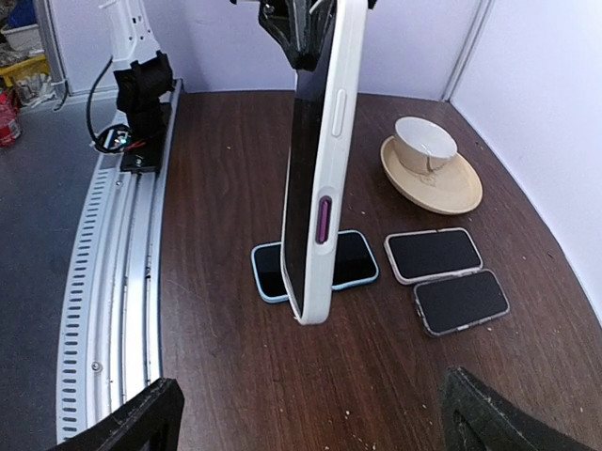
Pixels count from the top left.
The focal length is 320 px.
The range from the camera to the spot at pixel (x=151, y=415) is 7.2 centimeters.
The spot at pixel (x=255, y=210) lies at roughly 44.1 centimeters from the camera.
Of the two, the spot at pixel (x=217, y=433) and the spot at pixel (x=118, y=45), the one nearest the camera is the spot at pixel (x=217, y=433).
From the viewpoint of this photo, the spot at pixel (x=144, y=326) is 31.3 centimeters away.
Between the spot at pixel (x=182, y=57) and the spot at pixel (x=448, y=262), the lens is nearest to the spot at pixel (x=448, y=262).
The distance of the spot at pixel (x=255, y=210) from the spot at pixel (x=151, y=415) is about 37.6 centimeters.
